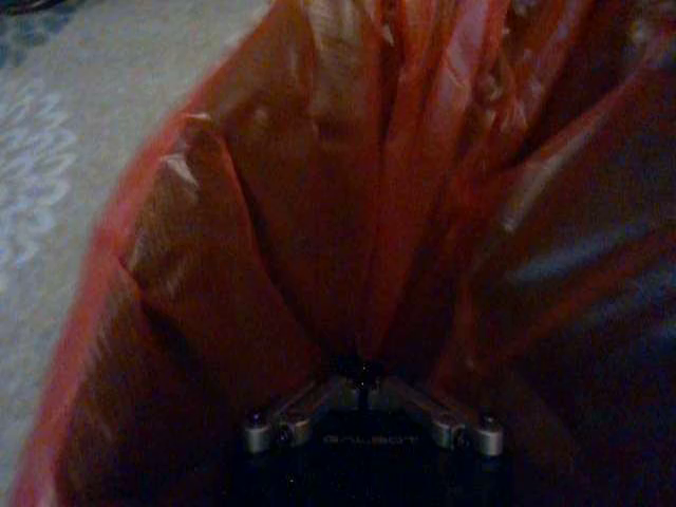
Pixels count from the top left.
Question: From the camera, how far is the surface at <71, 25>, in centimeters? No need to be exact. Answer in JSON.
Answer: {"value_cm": 52}

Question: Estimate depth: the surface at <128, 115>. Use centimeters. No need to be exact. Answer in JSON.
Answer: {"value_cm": 45}

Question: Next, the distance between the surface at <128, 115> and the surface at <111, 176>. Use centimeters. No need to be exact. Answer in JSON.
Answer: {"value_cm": 7}

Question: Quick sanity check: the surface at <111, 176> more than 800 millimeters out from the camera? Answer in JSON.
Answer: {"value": false}

